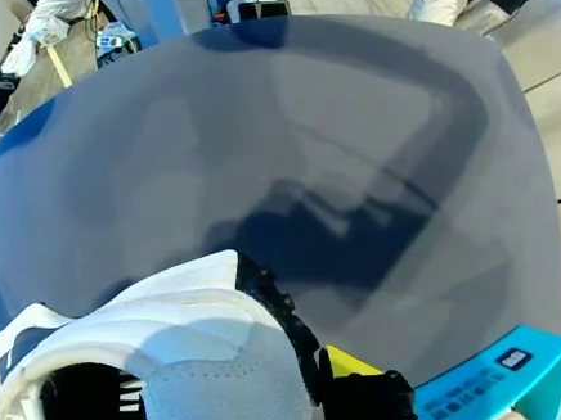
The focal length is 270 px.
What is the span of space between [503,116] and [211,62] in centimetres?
55.4

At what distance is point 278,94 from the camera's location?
0.358 meters

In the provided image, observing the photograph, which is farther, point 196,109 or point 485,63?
point 485,63

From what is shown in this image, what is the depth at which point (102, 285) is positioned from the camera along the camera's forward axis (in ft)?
1.012

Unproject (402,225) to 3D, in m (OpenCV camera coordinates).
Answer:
(0.166, 0.018, 0.346)

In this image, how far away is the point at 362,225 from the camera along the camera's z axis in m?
0.342

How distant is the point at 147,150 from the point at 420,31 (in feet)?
1.738

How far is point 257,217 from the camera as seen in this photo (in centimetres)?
33.5

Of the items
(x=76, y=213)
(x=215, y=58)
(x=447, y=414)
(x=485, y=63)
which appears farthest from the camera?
(x=485, y=63)

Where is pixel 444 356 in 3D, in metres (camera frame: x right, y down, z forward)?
(0.256, 0.224, 0.324)

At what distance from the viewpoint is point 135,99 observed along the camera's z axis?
0.346m

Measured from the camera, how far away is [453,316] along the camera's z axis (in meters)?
0.333

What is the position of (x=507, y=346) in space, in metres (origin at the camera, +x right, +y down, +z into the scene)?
(0.389, 0.222, 0.300)

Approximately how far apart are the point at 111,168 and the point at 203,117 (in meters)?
0.150

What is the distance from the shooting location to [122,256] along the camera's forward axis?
12.46 inches

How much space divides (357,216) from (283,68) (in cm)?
24.0

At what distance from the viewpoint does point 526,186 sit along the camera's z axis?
378mm

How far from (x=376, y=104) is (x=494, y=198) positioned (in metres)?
0.263

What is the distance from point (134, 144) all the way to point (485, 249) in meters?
0.562

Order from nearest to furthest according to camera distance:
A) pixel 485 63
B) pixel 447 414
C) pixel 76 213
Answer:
pixel 447 414 < pixel 76 213 < pixel 485 63

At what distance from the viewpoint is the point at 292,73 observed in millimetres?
365

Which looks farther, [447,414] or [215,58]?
[215,58]
